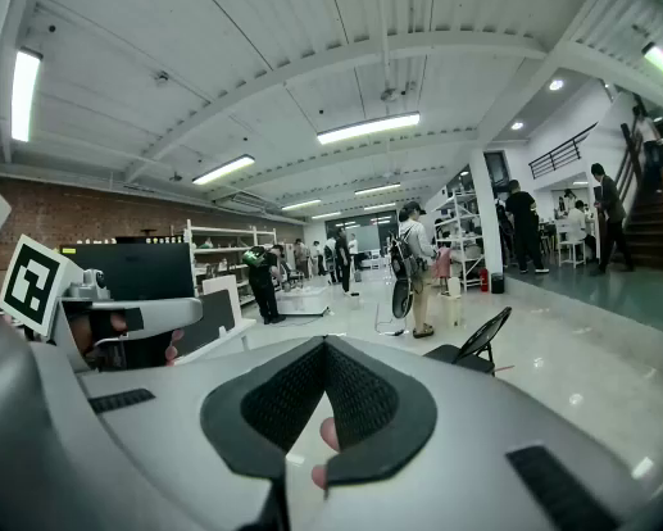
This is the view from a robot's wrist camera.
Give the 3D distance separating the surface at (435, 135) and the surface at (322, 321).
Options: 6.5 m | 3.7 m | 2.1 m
3.7 m
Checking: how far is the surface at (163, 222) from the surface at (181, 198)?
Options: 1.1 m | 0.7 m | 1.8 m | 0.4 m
0.7 m
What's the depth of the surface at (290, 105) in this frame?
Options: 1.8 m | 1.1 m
1.8 m
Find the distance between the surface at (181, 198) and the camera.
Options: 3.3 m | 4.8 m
3.3 m
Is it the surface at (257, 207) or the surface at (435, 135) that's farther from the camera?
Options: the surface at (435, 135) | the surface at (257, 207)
the surface at (257, 207)
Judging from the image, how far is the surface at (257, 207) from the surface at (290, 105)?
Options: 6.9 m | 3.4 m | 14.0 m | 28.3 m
3.4 m
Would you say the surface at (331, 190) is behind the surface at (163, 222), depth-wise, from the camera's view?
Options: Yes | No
Yes
